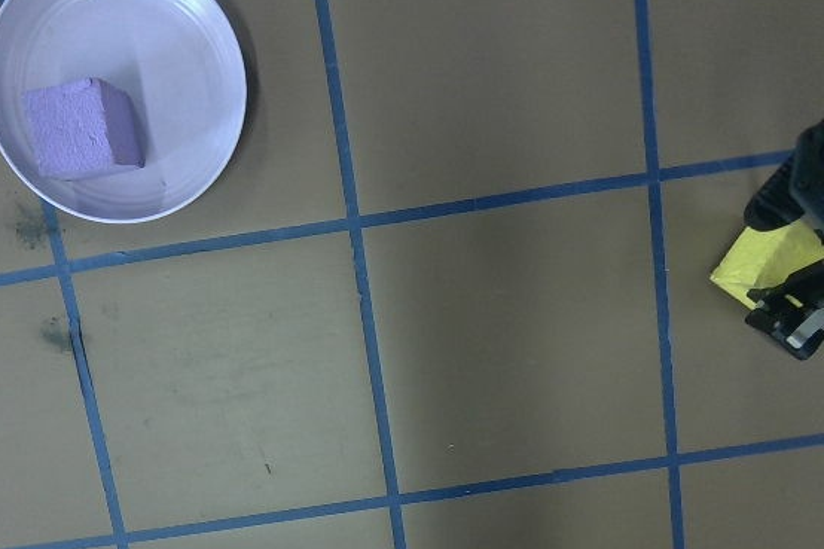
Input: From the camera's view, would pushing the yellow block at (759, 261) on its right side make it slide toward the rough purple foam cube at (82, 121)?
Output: yes
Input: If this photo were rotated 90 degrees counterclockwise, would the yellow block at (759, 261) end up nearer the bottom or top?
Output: top
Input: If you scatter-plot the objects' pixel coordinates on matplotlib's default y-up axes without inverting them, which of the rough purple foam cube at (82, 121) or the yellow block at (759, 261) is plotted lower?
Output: the rough purple foam cube
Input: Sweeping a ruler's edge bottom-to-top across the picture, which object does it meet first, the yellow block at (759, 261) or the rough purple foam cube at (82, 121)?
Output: the yellow block
